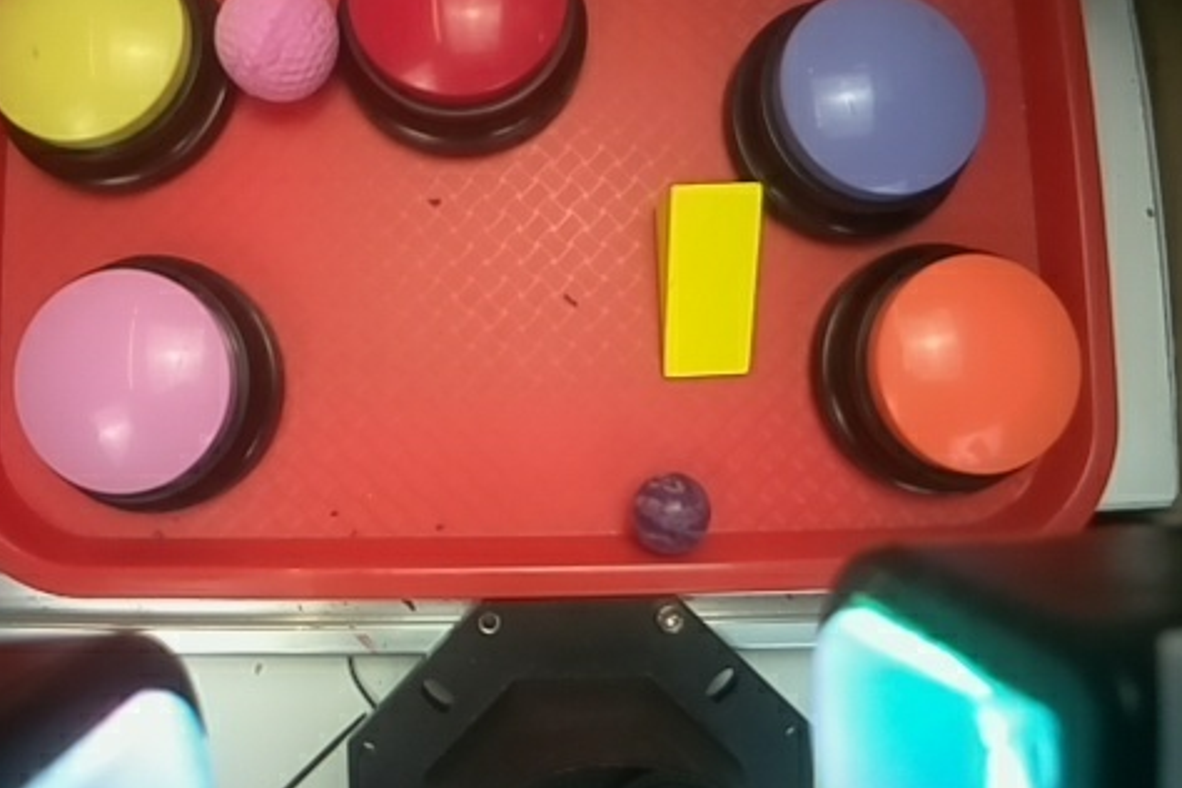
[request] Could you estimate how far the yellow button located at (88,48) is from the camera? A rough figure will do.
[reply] Depth: 26 cm.
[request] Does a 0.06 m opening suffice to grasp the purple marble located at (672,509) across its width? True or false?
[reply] true
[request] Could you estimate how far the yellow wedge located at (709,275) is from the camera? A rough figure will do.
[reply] Depth: 28 cm.
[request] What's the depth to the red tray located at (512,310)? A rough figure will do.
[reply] 29 cm, roughly.
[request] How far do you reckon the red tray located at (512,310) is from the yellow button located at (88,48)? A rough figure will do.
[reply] Around 16 cm.
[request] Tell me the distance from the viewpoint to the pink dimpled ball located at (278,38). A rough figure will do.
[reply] The pink dimpled ball located at (278,38) sits about 26 cm away.
